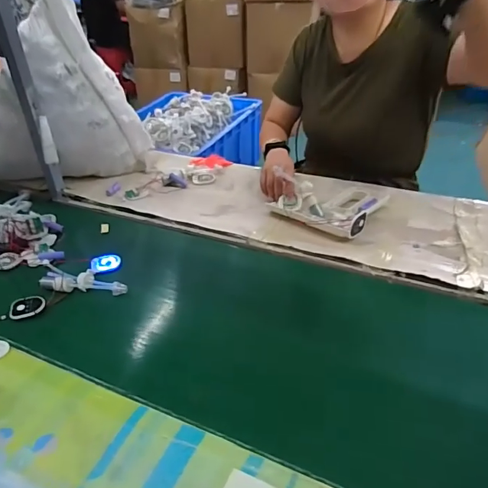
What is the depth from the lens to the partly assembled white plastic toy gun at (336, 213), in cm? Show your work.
Edges: (270, 210), (387, 198)
Physical size across the view ≈ 25.9 cm
Apparent size = √((387 − 270)² + (210 − 198)²) = 118 px
Focal length ≈ 430 px
Distance from the camera = focal length × physical size / apparent size = 430 × 25.9 / 118 = 94.4 cm
